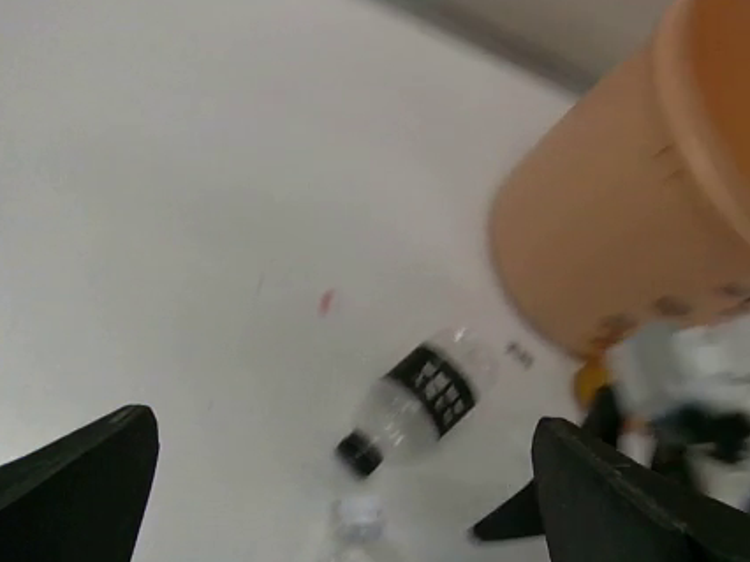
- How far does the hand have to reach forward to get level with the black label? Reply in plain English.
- The gripper's remaining advance to be level with the black label is 8.7 inches.
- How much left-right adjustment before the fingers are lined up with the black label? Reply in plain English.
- To be in line with the black label, the fingertips should slide 1.8 inches to the right.
